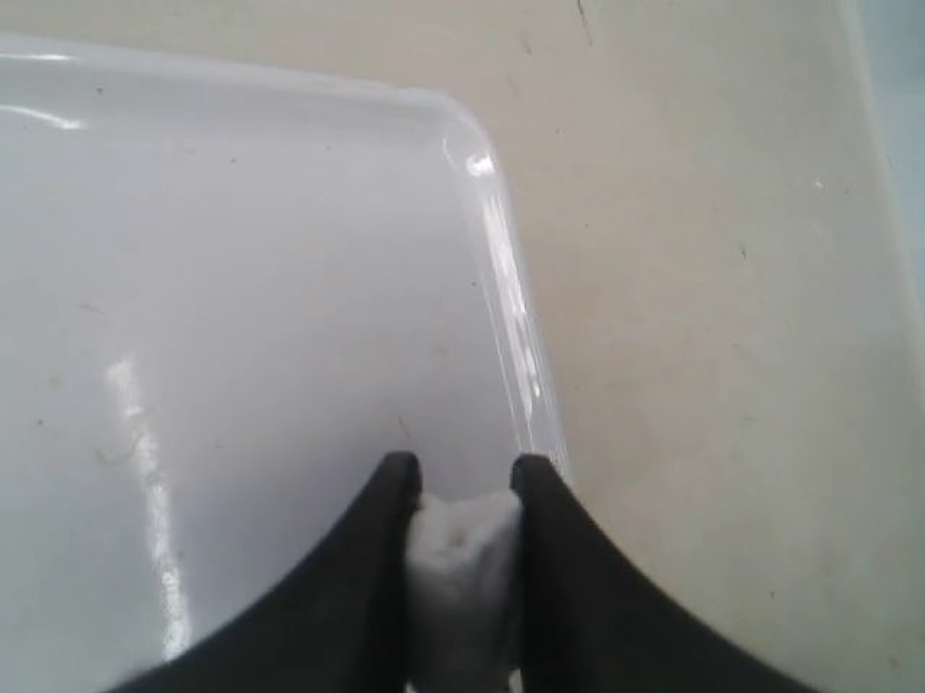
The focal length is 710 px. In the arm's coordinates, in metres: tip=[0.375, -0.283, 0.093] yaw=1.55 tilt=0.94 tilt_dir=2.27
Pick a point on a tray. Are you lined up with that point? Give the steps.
Tray: pixel (506, 260)
Spot straight below the gripper: (203, 488)
Offset right in the image ≈ 0.115 m
Offset up in the image ≈ 0.085 m
Image right, in the arm's axes = (cos(yaw), sin(yaw)) = (cos(1.55), sin(1.55)) = (0.021, 1.000)
Image up, in the arm's axes = (-sin(yaw), cos(yaw)) = (-1.000, 0.021)
Move = offset right × image right + offset up × image up = 0.115 × (0.021, 1.000) + 0.085 × (-1.000, 0.021) = (-0.083, 0.117) m
Goal = tip + move = (0.375, -0.283) + (-0.083, 0.117) = (0.292, -0.166) m
Distance to move = √((-0.083)² + 0.117²) = 0.143 m
Lined up (within 0.02 m)? 0.143 ≥ 0.02, so no
